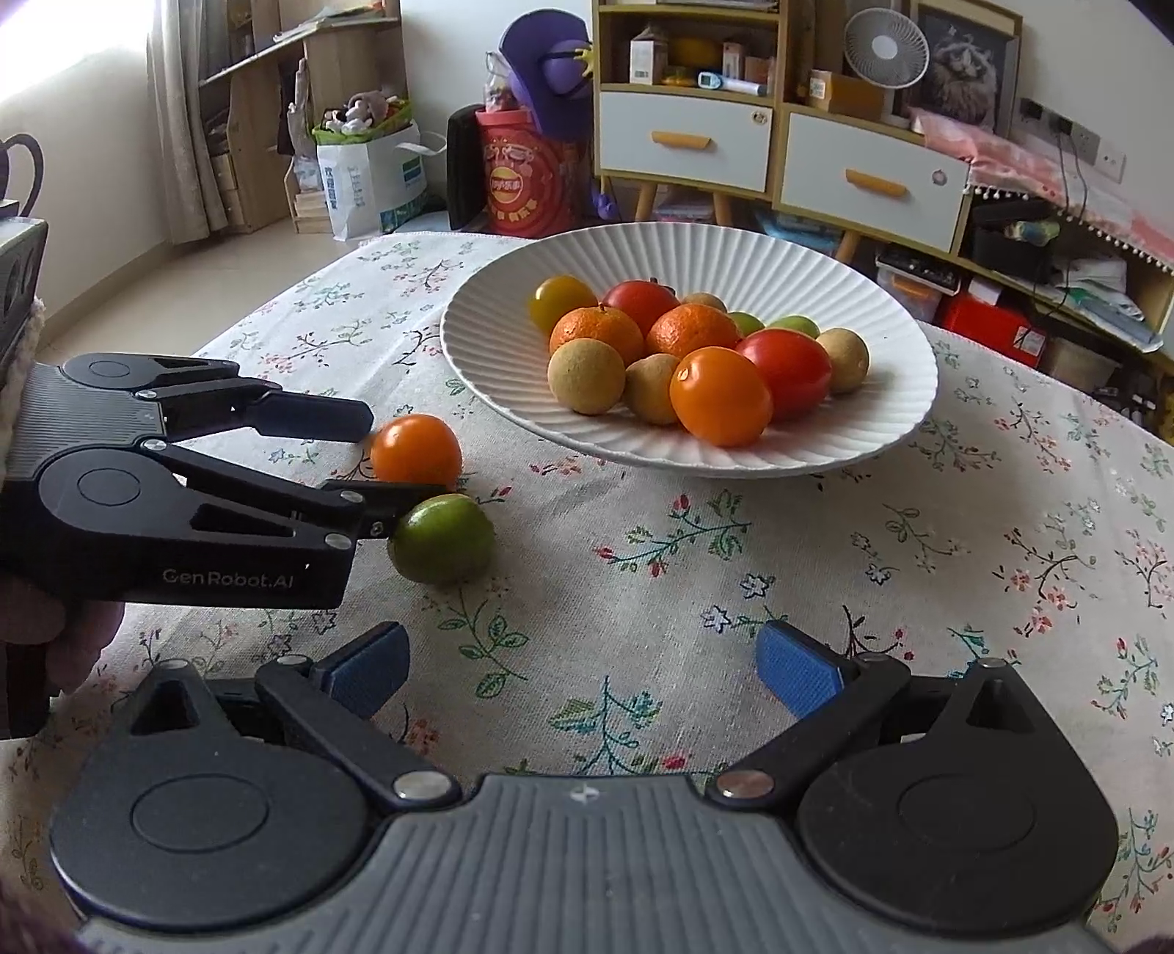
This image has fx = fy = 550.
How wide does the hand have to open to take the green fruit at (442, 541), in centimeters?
About 3.3 cm, judging by the image.
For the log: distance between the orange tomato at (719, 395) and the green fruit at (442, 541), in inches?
My estimate is 3.6 in.
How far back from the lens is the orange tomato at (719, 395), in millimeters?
The camera is 155 mm from the orange tomato at (719, 395).
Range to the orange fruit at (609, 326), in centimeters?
The camera is 19.5 cm from the orange fruit at (609, 326).
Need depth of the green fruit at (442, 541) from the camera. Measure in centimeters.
Somewhere near 15.9 cm.
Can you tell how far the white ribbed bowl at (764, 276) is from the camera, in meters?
Roughly 0.263 m.
